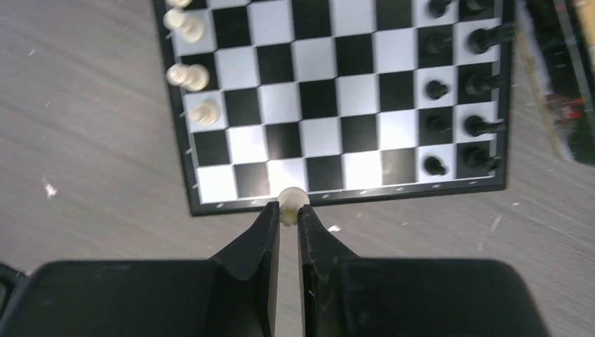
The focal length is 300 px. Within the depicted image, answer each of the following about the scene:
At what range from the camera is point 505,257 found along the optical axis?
29.2cm

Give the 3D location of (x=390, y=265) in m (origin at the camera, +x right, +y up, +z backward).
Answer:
(0.011, -0.010, -0.033)

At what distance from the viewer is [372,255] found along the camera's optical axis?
29.7 centimetres

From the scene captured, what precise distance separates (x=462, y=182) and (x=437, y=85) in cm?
8.7

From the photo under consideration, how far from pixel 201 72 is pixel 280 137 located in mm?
82

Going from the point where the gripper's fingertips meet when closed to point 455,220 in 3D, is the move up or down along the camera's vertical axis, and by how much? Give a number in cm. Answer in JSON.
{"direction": "down", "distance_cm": 2.8}

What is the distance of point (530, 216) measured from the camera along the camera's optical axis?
0.925 feet

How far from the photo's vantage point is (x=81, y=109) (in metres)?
0.276

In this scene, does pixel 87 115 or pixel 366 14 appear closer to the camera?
pixel 366 14

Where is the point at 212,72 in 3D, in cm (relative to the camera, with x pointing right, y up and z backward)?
(-6.7, 8.2, -24.9)

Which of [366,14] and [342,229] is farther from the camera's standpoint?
[342,229]

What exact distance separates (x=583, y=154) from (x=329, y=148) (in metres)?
0.207

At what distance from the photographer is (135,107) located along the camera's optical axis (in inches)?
10.79

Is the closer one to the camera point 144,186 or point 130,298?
point 130,298

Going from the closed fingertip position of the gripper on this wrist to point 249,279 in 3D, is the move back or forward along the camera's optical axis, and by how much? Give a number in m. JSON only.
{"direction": "back", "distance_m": 0.093}

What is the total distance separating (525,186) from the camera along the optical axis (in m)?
0.276

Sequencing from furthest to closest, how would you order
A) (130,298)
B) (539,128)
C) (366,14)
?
(539,128)
(366,14)
(130,298)

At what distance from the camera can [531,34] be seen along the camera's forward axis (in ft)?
0.782

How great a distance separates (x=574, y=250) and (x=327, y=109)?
0.901 feet

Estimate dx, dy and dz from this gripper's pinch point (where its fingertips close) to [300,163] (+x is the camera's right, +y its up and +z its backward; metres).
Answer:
(0.009, 0.026, -0.114)

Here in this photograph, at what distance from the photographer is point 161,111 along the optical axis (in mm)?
274

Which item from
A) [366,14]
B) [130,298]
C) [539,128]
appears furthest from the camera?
[539,128]

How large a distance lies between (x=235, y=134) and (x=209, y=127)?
0.91 inches

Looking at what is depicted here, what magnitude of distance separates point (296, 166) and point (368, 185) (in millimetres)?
65

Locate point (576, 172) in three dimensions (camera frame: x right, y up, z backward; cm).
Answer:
(25.5, 0.0, -27.1)

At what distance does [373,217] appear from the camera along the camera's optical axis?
0.289 m

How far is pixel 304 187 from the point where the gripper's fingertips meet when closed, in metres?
0.120
